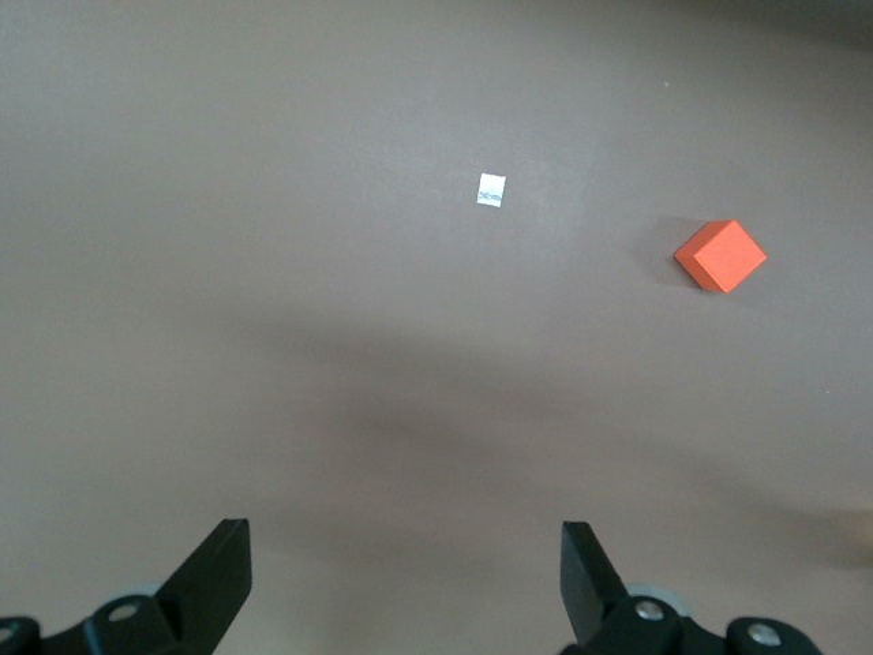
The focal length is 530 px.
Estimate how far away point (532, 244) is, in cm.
53.4
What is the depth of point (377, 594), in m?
0.606
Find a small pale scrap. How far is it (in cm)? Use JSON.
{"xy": [489, 183], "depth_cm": 52.5}
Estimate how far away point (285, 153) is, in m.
0.525
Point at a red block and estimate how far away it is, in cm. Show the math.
Location: (719, 255)
Edge pixels: (698, 231), (742, 280)
Apparent span = sqrt((742 - 698)^2 + (280 - 231)^2) = 66 px
Physical span: about 6.2 cm
Distance = focal length * physical span / apparent span = 530 * 6.2 / 66 = 49.8 cm
